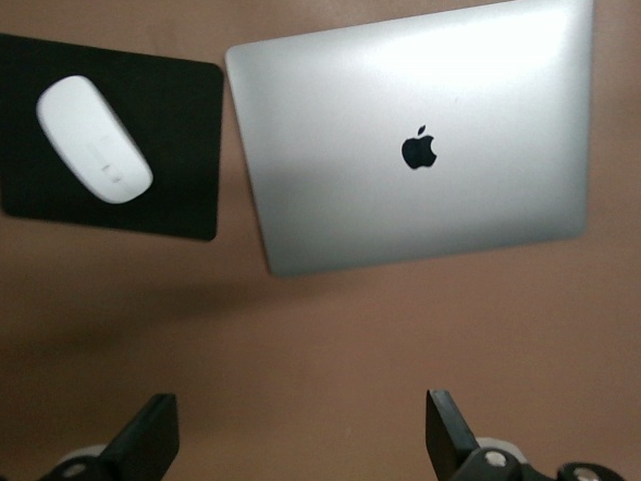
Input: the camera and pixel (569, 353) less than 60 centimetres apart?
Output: yep
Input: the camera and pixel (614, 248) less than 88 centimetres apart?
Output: yep
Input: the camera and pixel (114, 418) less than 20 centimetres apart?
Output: nope
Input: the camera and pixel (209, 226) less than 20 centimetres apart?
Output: nope
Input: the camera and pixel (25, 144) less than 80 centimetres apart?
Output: yep
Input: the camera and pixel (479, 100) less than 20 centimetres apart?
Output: nope
